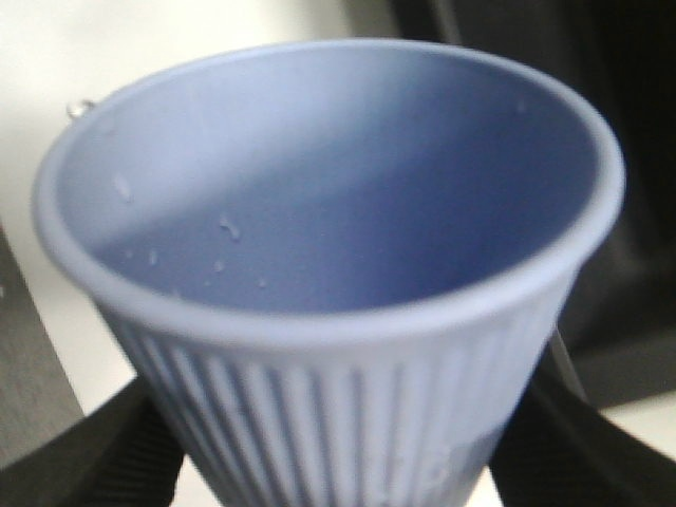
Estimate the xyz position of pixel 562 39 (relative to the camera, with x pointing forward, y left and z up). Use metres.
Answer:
(0.304, -0.128, 0.118)

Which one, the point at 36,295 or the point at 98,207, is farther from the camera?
the point at 36,295

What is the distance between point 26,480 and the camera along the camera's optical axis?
6.7 cm

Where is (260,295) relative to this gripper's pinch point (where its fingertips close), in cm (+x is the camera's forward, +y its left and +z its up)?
(1.4, 2.1, 1.8)

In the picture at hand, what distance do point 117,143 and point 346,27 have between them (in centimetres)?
28.7

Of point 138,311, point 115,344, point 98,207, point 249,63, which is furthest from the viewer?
point 115,344

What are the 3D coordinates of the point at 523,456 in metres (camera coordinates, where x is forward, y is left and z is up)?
(0.092, -0.032, -0.038)

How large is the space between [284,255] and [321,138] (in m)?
0.031

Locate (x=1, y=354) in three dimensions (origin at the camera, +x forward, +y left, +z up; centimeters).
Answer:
(35.4, 23.1, -7.6)

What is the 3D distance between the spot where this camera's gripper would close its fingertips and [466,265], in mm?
38

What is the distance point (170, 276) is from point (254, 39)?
28.8 cm

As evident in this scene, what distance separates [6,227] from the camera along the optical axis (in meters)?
0.396

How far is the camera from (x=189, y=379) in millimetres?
61

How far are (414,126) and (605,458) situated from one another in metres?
0.072

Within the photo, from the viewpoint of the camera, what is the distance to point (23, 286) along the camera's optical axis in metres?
0.394

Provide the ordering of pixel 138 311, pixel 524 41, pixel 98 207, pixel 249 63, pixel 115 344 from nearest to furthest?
pixel 138 311 → pixel 98 207 → pixel 249 63 → pixel 524 41 → pixel 115 344

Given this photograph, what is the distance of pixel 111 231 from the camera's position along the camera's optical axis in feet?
0.291

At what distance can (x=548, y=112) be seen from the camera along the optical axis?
8.7 cm

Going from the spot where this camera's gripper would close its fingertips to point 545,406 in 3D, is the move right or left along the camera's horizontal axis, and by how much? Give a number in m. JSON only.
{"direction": "right", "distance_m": 0.033}

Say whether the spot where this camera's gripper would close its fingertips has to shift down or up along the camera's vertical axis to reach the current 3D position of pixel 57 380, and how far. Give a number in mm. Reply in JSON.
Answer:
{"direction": "down", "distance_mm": 71}

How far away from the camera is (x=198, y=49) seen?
1.176ft

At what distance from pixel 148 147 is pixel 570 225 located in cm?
7.5

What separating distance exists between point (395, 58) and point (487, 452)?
7.8 centimetres

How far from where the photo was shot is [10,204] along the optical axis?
39.3cm

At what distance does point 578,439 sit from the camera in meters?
0.077

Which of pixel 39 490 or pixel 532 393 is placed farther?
pixel 532 393

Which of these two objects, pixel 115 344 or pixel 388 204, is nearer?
pixel 388 204
